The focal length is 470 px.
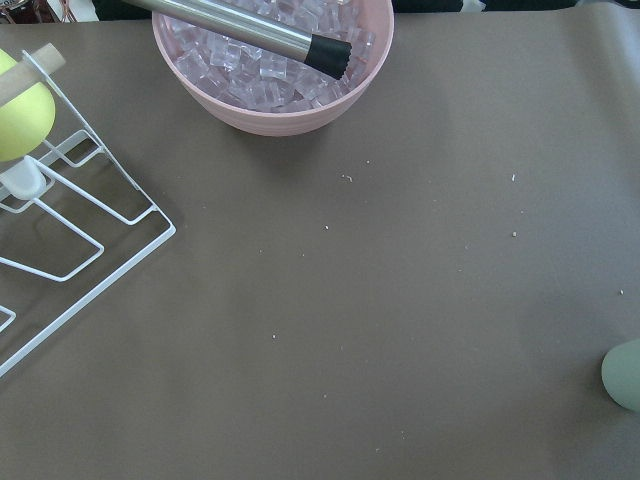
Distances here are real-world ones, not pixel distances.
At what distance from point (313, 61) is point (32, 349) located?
325 millimetres

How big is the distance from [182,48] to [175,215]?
0.474ft

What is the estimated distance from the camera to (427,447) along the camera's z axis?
0.389 metres

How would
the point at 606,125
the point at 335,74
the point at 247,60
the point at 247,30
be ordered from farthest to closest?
the point at 606,125 → the point at 247,60 → the point at 335,74 → the point at 247,30

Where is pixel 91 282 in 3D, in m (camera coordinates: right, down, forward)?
(-0.198, 0.034, 0.403)

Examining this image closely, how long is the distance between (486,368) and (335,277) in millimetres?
156

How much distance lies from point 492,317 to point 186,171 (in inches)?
12.39

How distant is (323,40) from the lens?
0.337 metres

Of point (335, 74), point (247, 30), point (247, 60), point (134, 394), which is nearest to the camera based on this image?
point (247, 30)

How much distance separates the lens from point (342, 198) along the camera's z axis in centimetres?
44.5

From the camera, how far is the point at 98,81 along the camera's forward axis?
1.503 feet

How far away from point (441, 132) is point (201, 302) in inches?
11.38

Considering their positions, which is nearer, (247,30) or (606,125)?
(247,30)

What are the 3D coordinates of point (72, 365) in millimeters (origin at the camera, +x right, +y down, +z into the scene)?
(-204, 101, 383)

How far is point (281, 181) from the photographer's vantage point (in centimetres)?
44.5

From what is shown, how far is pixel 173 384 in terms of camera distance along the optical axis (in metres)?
0.386

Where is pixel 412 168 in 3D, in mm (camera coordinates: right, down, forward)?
(91, -74, 461)

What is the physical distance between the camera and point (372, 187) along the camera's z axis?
451 millimetres

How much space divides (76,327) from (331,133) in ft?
0.955

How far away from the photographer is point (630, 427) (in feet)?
1.337

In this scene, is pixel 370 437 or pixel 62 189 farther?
pixel 62 189

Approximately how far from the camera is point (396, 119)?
1.558ft

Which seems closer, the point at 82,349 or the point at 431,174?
the point at 82,349
